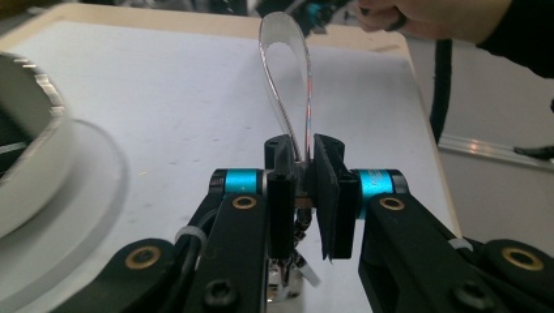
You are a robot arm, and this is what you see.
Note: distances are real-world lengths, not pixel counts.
- Distance, the spot at pixel x=472, y=260 to the spot at pixel x=115, y=41?
- 442 mm
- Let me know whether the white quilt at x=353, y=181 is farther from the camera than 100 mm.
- I don't see any white quilt in this image.
- the spot at pixel x=72, y=78 vs the spot at pixel x=59, y=171, which is further away
- the spot at pixel x=72, y=78
- Point to a strap.
- x=288, y=72
